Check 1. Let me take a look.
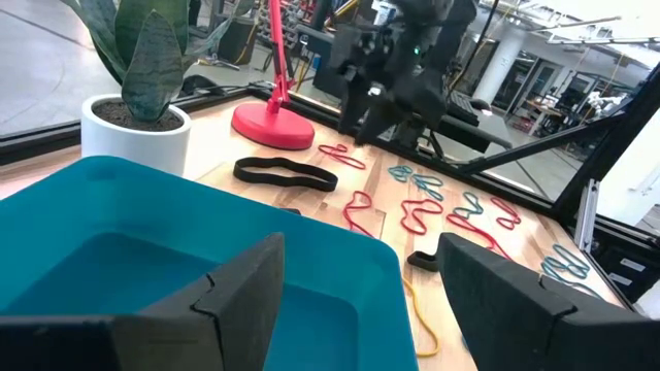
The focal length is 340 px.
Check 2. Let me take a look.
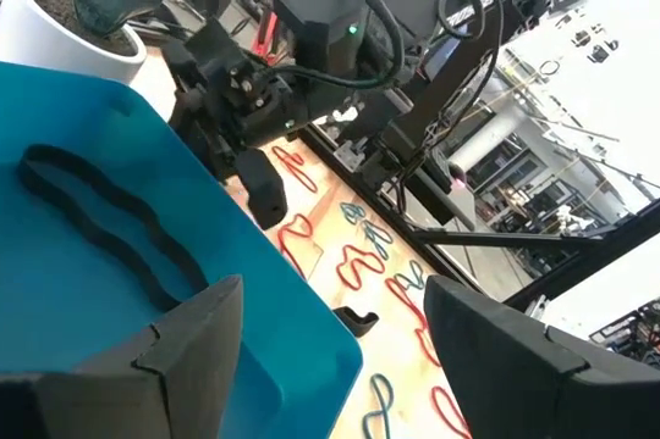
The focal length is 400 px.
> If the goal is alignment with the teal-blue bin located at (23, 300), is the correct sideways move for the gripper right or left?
Left.
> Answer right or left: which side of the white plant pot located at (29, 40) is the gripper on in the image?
Right.
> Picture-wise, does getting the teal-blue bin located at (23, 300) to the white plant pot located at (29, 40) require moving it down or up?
Up.
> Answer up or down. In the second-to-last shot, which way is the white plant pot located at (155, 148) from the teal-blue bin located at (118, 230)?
Up.
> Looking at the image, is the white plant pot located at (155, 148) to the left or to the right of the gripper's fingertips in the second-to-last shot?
Left.
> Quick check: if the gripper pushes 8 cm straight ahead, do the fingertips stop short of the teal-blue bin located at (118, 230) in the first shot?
Yes.
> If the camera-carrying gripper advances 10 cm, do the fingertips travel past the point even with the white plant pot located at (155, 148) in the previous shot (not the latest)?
No.
